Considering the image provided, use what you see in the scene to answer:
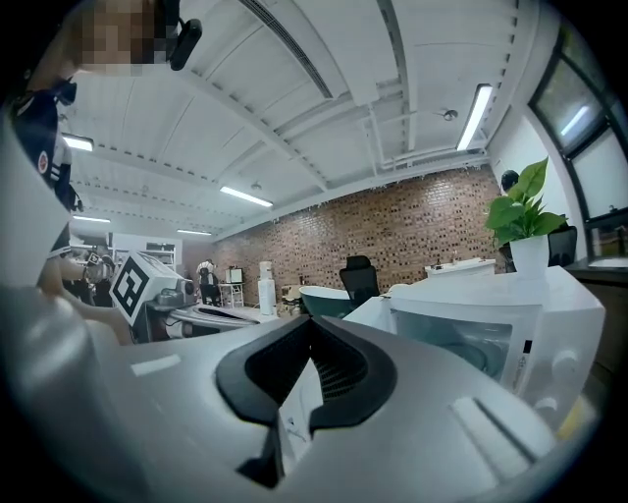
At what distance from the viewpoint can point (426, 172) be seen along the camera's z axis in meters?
2.183

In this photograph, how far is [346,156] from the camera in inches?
95.19

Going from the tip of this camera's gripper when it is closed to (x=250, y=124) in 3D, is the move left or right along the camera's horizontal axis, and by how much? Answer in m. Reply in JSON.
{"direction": "left", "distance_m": 0.735}

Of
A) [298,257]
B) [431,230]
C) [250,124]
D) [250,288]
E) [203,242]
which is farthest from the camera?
[203,242]

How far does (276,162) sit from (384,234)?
2353 millimetres

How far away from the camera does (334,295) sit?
8.138 ft

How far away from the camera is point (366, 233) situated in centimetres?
275.0

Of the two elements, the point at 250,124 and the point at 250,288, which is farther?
the point at 250,288

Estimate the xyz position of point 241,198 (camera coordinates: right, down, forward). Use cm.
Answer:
(-183.2, -124.1, 346.1)

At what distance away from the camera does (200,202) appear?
128.65 inches

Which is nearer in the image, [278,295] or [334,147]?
[334,147]

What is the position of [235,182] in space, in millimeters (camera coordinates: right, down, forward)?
(-1635, -1374, 2760)

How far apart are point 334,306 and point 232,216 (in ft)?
13.489

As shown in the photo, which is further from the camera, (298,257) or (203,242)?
(203,242)

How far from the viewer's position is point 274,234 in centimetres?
397.9

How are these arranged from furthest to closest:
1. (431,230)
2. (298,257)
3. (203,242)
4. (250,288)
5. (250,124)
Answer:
(203,242), (250,288), (298,257), (431,230), (250,124)

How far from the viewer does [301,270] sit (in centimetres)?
344.1

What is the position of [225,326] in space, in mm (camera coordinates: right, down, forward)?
(-96, 85, 135)

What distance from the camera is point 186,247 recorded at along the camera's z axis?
4.500 metres

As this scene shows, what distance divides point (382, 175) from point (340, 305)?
249.4 centimetres

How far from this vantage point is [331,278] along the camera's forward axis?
10.057ft

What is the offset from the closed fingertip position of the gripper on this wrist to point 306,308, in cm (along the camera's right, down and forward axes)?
(-13.7, 115.3, 268.8)

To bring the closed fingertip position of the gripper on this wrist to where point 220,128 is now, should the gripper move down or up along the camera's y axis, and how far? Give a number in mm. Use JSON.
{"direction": "up", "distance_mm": 1637}

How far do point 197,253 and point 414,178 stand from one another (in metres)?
6.979

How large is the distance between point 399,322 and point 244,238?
503.1cm

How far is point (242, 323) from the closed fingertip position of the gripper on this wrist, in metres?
0.093

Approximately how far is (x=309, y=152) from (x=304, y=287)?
96.60 inches
